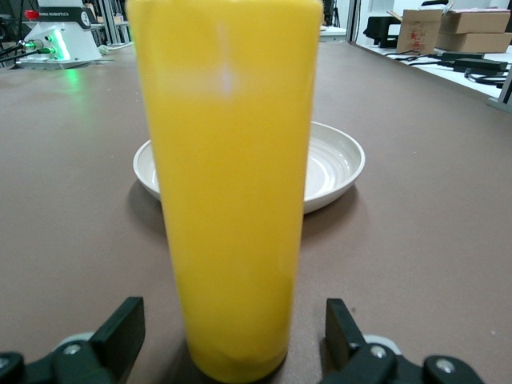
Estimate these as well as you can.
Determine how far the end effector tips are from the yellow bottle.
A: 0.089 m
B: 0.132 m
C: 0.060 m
B: 0.132 m
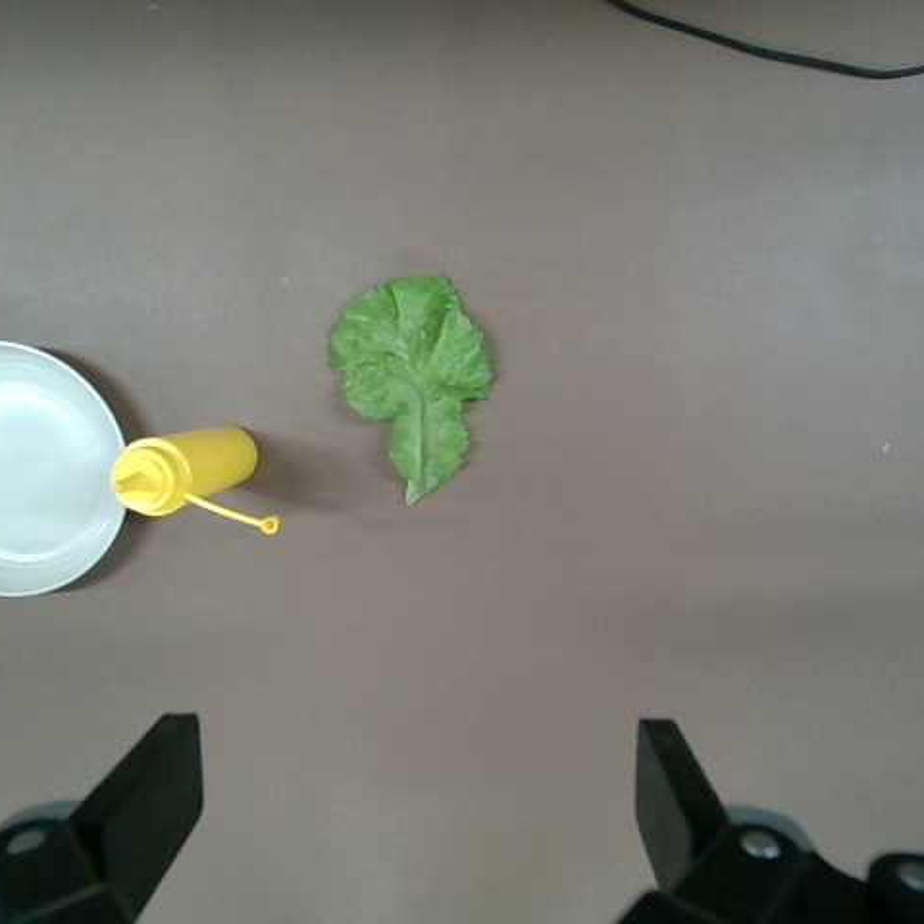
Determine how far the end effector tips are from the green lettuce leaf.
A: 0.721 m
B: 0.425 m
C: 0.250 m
B: 0.425 m
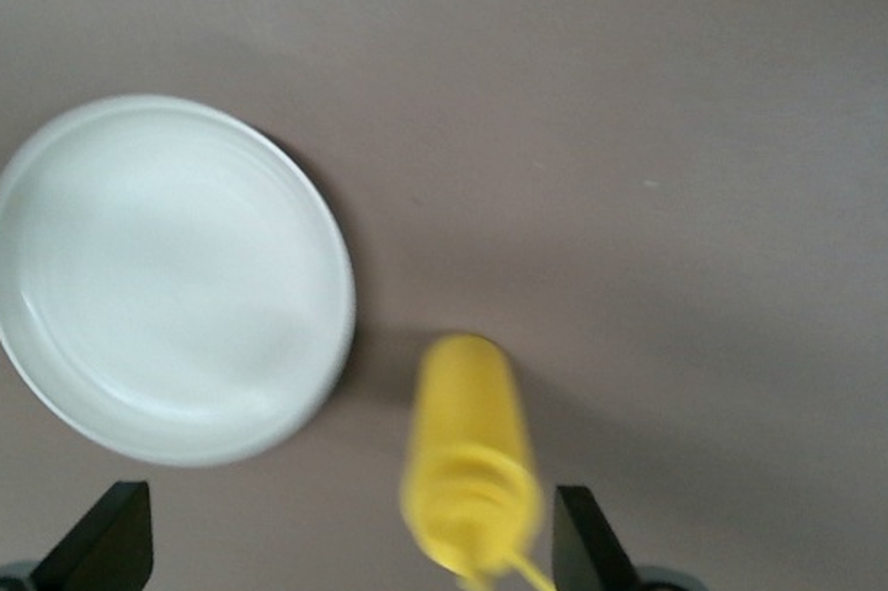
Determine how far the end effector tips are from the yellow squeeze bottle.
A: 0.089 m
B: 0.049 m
A: 0.089 m
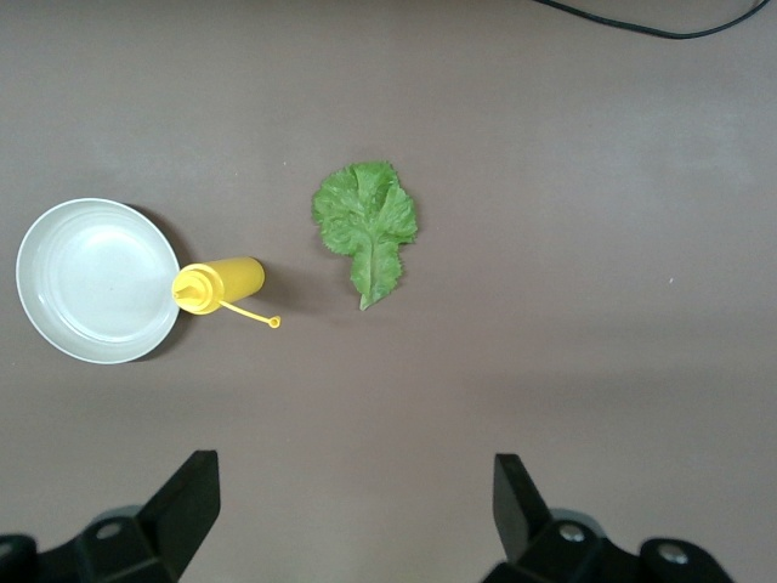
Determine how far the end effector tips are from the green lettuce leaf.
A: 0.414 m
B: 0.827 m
A: 0.414 m
